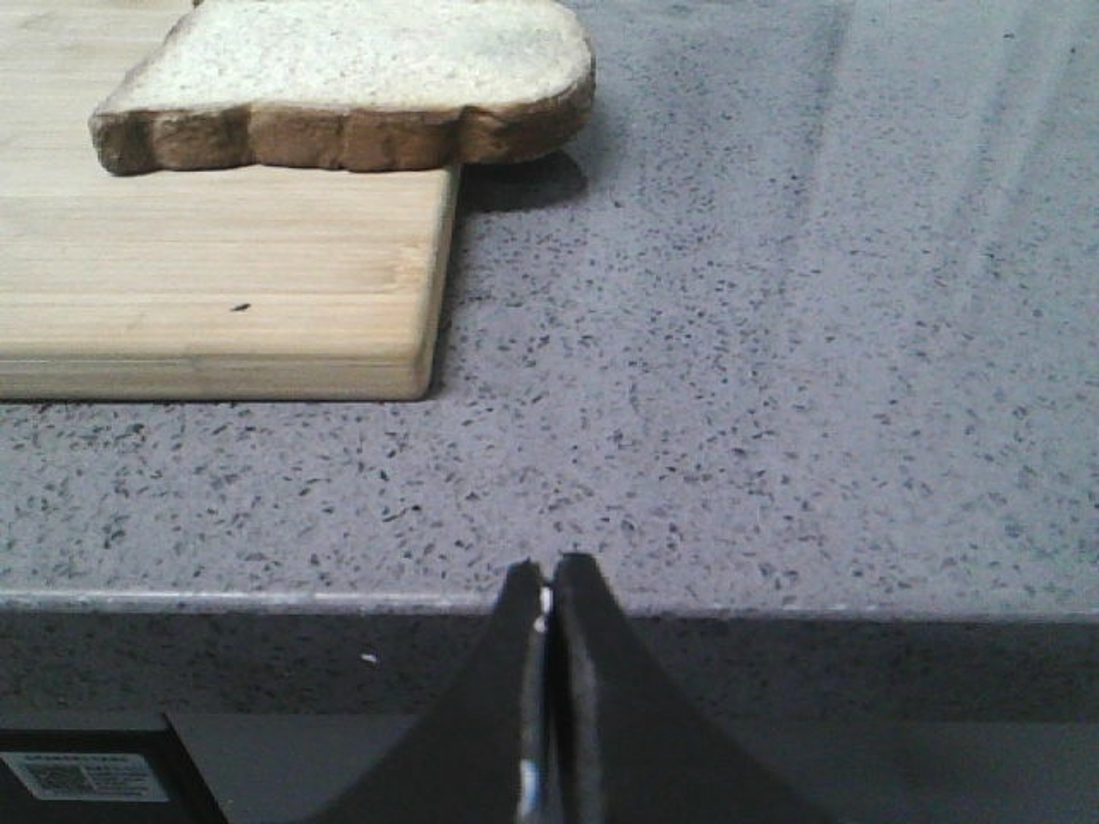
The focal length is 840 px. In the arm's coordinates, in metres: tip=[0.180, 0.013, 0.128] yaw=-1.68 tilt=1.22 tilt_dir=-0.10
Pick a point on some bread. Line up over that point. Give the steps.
Bread: pixel (327, 84)
Where the gripper would land: (569, 725)
Offset right in the image ≈ -0.065 m
Offset up in the image ≈ 0.175 m
Image right, in the arm's axes = (cos(yaw), sin(yaw)) = (cos(-1.68), sin(-1.68)) = (-0.109, -0.994)
Image up, in the arm's axes = (-sin(yaw), cos(yaw)) = (0.994, -0.109)
Move = offset right * image right + offset up * image up = -0.065 * (-0.109, -0.994) + 0.175 * (0.994, -0.109) = (0.181, 0.046) m
New position = tip + move = (0.180, 0.013) + (0.181, 0.046) = (0.361, 0.059) m
Length of the move = sqrt(0.181^2 + 0.046^2) = 0.187 m
Lined up before the move (within 0.02 m)? 0.187 >= 0.02, so no
